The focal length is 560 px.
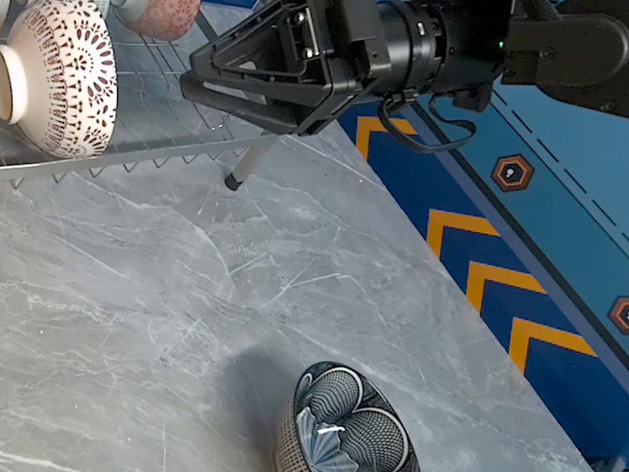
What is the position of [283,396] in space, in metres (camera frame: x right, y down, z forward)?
(-0.030, 0.124, 0.483)

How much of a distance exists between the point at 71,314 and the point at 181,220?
0.161 m

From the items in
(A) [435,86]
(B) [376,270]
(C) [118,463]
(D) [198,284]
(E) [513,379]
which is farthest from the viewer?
(E) [513,379]

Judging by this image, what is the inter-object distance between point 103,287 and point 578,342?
2.083 ft

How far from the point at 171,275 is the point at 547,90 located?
0.913ft

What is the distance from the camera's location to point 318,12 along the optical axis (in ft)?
1.142

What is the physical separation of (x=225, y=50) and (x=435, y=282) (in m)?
0.494

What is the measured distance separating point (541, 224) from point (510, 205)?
0.134 ft

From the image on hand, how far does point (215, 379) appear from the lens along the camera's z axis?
1.437 feet

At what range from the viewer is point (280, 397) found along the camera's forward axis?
1.576 ft

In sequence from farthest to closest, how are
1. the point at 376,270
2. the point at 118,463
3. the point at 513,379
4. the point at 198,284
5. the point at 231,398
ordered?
the point at 513,379 > the point at 376,270 > the point at 198,284 > the point at 231,398 > the point at 118,463

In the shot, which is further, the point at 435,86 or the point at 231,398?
the point at 231,398

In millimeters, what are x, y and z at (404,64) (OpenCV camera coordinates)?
(49, -99, 382)

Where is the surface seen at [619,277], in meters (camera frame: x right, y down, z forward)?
(0.329, 0.044, 0.807)

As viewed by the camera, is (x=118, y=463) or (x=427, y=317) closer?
(x=118, y=463)

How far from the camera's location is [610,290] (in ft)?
2.669

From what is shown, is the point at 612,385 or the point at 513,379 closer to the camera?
the point at 513,379

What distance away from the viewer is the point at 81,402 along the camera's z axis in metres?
0.343

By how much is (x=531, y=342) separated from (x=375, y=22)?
0.618 metres

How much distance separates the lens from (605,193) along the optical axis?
801mm

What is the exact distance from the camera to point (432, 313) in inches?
28.57

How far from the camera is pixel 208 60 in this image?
34.1 cm

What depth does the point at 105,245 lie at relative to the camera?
0.429 metres
